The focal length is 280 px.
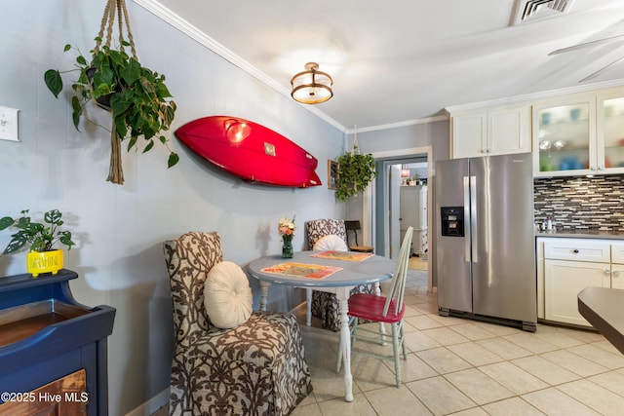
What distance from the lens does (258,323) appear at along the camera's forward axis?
1.64 m

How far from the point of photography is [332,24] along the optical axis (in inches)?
75.3

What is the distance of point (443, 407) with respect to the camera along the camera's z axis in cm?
171

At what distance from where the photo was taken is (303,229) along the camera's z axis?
3301 millimetres

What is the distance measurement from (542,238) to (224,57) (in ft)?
11.4

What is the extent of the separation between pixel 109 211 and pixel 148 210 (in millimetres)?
211

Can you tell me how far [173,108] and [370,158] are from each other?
10.0 feet

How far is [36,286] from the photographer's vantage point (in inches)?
42.4

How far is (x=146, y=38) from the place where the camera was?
5.49ft

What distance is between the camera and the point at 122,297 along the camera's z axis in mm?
1528

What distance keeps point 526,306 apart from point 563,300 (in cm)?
38

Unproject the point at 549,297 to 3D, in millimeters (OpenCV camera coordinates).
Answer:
(2434, 920, 2830)

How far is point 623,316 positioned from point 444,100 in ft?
9.97

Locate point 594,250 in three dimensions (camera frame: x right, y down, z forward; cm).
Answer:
(270, 41, 264)

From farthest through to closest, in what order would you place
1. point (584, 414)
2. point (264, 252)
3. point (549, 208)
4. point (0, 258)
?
point (549, 208) > point (264, 252) > point (584, 414) > point (0, 258)

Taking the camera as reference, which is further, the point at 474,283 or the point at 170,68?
the point at 474,283

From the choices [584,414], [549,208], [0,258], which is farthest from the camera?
[549,208]

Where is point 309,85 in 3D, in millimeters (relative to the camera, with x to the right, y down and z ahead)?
(-19, -966, 2170)

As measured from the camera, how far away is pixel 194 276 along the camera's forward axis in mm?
1570

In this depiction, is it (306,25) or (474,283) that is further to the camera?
(474,283)

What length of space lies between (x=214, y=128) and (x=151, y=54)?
1.84 feet

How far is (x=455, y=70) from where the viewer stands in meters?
2.57

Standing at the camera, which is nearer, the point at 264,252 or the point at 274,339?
the point at 274,339
